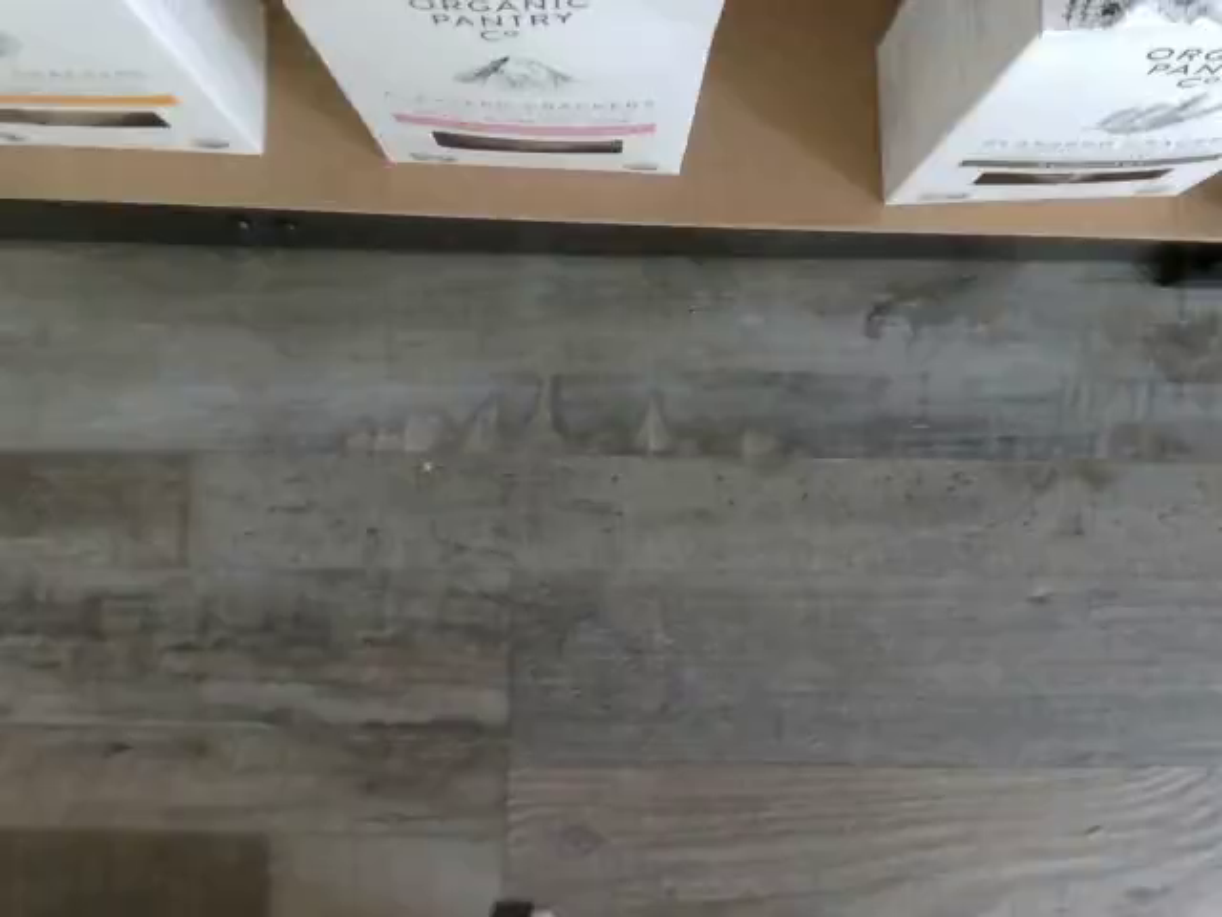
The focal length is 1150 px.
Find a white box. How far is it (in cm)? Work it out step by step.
Position in the image: (527, 85)
Edges: (342, 86), (699, 86)
Size in the image = 699 - 342 = 357 px
Actual size ≈ 11.7 cm
Depth = focal length × actual size / size in the image = 1150 × 11.7 / 357 = 37.7 cm
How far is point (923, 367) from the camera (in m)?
0.547
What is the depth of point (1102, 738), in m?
0.541
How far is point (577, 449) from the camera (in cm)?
54.1
